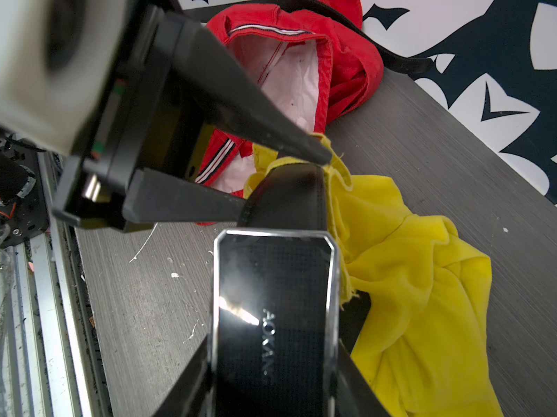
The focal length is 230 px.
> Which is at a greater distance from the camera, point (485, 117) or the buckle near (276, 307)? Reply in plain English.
Between point (485, 117) and the buckle near (276, 307), the one lying at greater depth is point (485, 117).
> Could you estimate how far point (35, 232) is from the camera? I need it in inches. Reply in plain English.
The z-distance from the camera to point (35, 232) is 13.9 inches.
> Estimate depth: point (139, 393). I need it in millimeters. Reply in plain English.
From where the picture was taken, point (139, 393) is about 280 millimeters away.
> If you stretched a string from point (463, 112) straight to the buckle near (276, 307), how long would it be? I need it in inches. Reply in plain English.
The vector from point (463, 112) to the buckle near (276, 307) has a length of 22.9 inches.
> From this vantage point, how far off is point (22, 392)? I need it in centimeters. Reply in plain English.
From the lens, point (22, 392) is about 28.0 centimeters away.
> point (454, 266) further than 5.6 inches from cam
yep
